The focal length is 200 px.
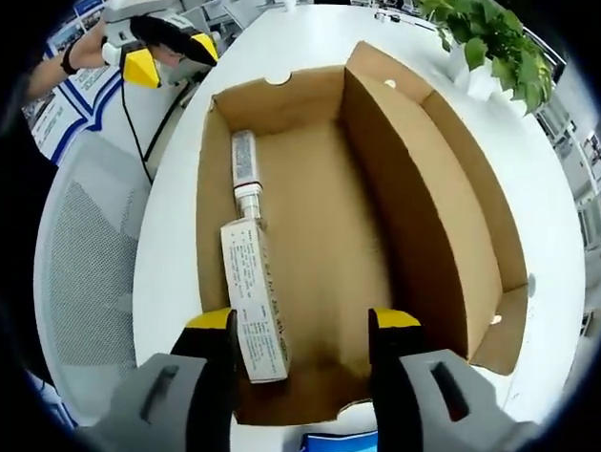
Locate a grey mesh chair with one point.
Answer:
(87, 274)

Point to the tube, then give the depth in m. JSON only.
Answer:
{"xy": [245, 169], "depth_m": 0.196}

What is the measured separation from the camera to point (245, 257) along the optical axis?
13.3 cm

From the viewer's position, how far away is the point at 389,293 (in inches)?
6.66

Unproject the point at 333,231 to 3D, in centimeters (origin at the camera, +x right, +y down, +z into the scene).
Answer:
(3.2, 0.6, 19.5)

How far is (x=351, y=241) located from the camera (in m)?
0.190

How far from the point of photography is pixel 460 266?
95 mm

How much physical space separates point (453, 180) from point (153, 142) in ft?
6.412

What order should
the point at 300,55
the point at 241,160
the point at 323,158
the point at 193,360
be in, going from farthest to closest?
the point at 300,55
the point at 323,158
the point at 241,160
the point at 193,360

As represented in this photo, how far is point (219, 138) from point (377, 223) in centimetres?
18.2

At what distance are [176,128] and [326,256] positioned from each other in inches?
13.51

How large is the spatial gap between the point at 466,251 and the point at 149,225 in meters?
0.353

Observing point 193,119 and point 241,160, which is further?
point 193,119

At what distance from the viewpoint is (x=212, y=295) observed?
0.115 meters

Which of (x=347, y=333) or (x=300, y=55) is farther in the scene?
(x=300, y=55)

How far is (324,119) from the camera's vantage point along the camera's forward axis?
23.4 cm

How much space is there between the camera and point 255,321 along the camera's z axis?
118 millimetres

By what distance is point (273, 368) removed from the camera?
0.107 metres

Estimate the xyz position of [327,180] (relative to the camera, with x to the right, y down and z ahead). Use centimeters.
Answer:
(3.0, -5.0, 21.4)
